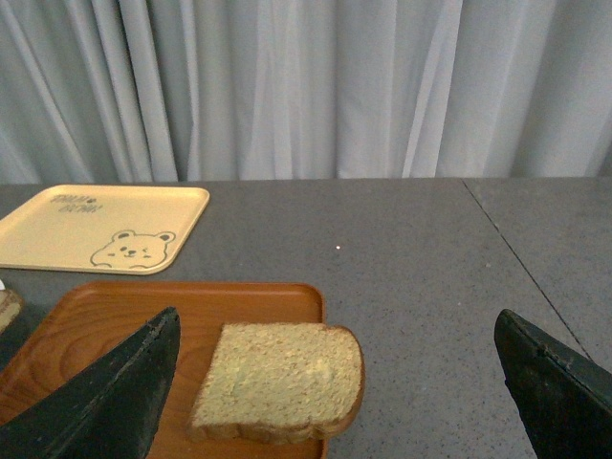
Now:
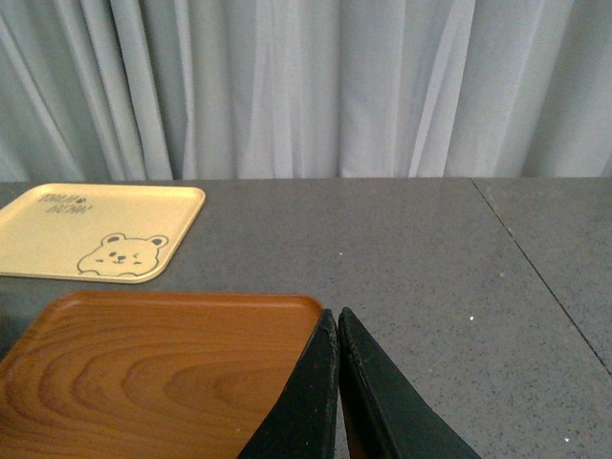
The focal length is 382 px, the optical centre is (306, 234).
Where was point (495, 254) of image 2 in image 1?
[483, 247]
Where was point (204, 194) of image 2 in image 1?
[208, 194]
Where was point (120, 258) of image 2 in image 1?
[130, 252]
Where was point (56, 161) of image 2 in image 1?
[67, 164]
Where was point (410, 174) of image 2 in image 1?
[404, 175]
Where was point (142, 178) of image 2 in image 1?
[149, 179]
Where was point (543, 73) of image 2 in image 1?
[526, 79]
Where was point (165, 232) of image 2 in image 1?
[172, 229]
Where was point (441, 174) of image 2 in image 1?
[433, 174]
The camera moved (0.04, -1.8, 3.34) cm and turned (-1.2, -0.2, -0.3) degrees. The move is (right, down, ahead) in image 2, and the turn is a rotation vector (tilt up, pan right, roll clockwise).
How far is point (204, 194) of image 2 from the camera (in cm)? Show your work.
In image 1: (208, 194)
Lens distortion: small
Corrected for the turn = (208, 194) rotated by (1.2, 0.2, 0.3) degrees = (209, 185)
Parallax in y = 185 - 194 = -9 px, too small to triangulate
Depth by eye ≈ 61.1 cm
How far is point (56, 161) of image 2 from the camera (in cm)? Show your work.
In image 1: (67, 164)
Lens distortion: small
Corrected for the turn = (67, 164) rotated by (1.2, 0.2, 0.3) degrees = (68, 155)
Parallax in x = 68 - 56 = 12 px
Pixels from centre = 68 - 306 = -238 px
Depth = (focal length · move right - pixels from centre · move ahead) / parallax = (382 · 0.04 - (-238) · 3.34) / 12 = (15.28 - (-794.92)) / 12 = 810.2 / 12 = 67.5 cm
